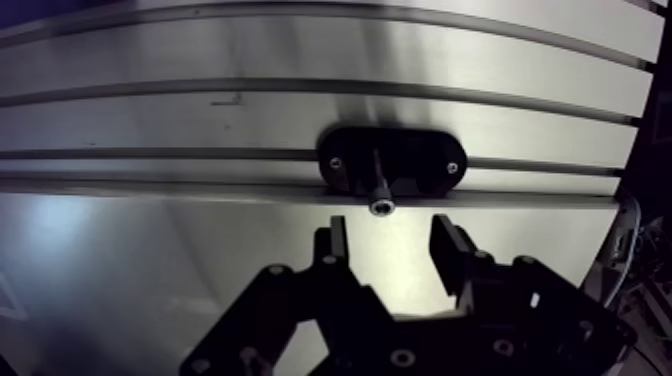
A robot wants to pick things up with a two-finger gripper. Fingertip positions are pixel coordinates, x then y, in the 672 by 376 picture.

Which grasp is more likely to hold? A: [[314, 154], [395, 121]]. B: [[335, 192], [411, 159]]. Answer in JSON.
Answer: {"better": "B", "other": "misses"}

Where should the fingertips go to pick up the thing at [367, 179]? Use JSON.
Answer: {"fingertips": [[343, 156], [397, 208]]}

